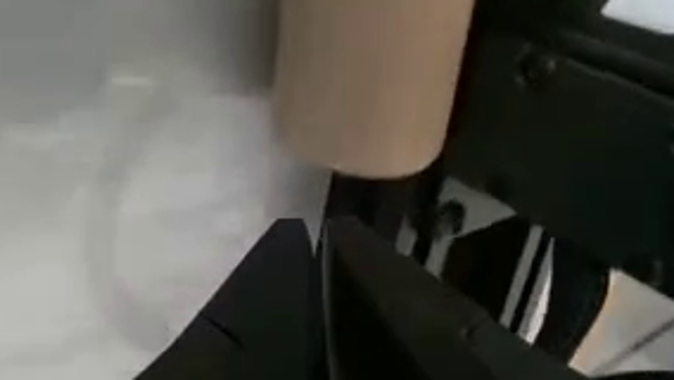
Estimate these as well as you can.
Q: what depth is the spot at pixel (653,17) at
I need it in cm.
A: Depth: 12.0 cm.
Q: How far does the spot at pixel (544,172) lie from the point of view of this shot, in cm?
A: Depth: 13.9 cm.
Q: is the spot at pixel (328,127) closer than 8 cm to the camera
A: no
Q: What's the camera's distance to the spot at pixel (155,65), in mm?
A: The camera is 124 mm from the spot at pixel (155,65).
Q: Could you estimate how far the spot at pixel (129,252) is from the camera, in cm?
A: The camera is 13.9 cm from the spot at pixel (129,252).
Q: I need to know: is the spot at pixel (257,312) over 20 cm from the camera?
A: no
